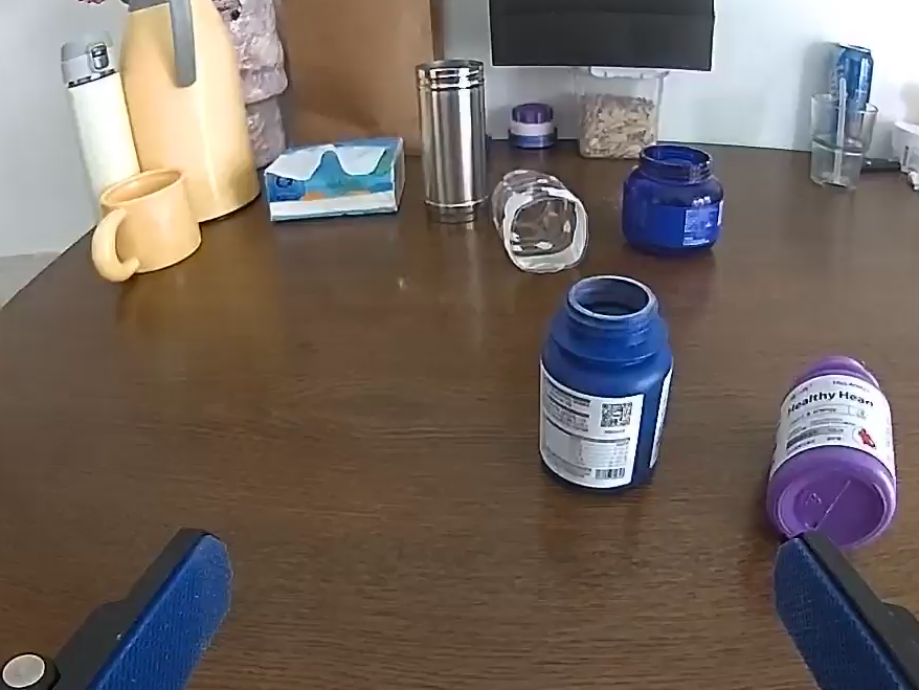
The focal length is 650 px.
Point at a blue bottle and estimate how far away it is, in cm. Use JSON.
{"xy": [606, 363], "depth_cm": 27.6}
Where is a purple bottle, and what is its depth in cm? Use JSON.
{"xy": [832, 458], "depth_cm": 24.8}
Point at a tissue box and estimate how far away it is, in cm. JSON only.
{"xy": [356, 174], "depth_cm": 57.5}
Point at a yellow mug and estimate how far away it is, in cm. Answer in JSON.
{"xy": [147, 212], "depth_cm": 51.9}
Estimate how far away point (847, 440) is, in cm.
25.0
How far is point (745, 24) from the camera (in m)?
0.729
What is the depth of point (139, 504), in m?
0.310
